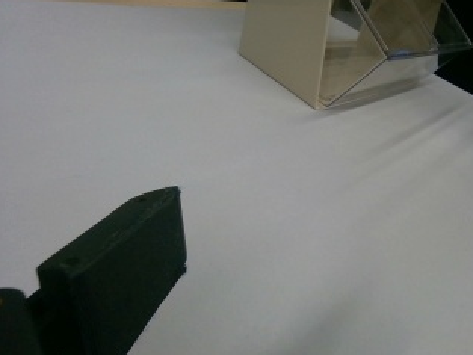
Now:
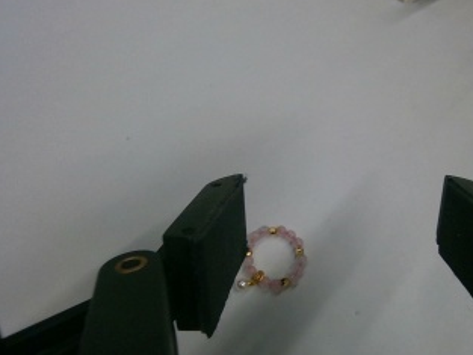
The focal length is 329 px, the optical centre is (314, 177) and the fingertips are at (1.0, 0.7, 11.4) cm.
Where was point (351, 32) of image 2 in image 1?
[257, 127]
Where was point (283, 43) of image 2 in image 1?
[188, 131]
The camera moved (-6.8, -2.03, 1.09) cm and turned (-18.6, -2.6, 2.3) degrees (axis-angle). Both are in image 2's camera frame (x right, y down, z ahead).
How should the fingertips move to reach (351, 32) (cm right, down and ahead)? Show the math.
Match in image 1: (257, 127)
Lens distortion: small
Corrected for the turn = (257, 127) rotated by (18.6, 2.6, -2.3) degrees = (263, 11)
Disparity in x = 263 − 351 = -88 px
Pixels from centre = 263 − 314 = -51 px
Depth = (focal length × move right − pixels from centre × move ahead) / disparity = (329 × (-6.8) − (-51) × 1.09) / (-88) = (-2237.2 − (-55.59)) / (-88) = -2181.61 / (-88) = 24.8 cm
Right of the camera = (x − centre x) × depth / focal length = (351 − 314) × 24.8 / 329 = 2.8 cm
Down from the camera = (y − centre y) × depth / focal length = (32 − 177) × 24.8 / 329 = -10.9 cm
Offset = (right, down, depth) − fingertips = (2.8, -10.9, 24.8) − (1.0, 0.7, 11.4) = (1.8, -11.6, 13.4) cm
Is that point where the fingertips would close? no
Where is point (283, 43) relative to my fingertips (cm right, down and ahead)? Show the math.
Match in image 1: (188, 131)
Lens distortion: small
Corrected for the turn = (188, 131) rotated by (18.6, 2.6, -2.3) degrees = (189, 20)
Disparity in x = 189 − 283 = -94 px
Pixels from centre = 189 − 314 = -125 px
Depth = (focal length × move right − pixels from centre × move ahead) / disparity = (329 × (-6.8) − (-125) × 1.09) / (-94) = (-2237.2 − (-136.25)) / (-94) = -2100.95 / (-94) = 22.4 cm
Right of the camera = (x − centre x) × depth / focal length = (283 − 314) × 22.4 / 329 = -2.1 cm
Down from the camera = (y − centre y) × depth / focal length = (43 − 177) × 22.4 / 329 = -9.1 cm
Offset = (right, down, depth) − fingertips = (-2.1, -9.1, 22.4) − (1.0, 0.7, 11.4) = (-3.1, -9.8, 11.0) cm
Is that point where the fingertips would close? no
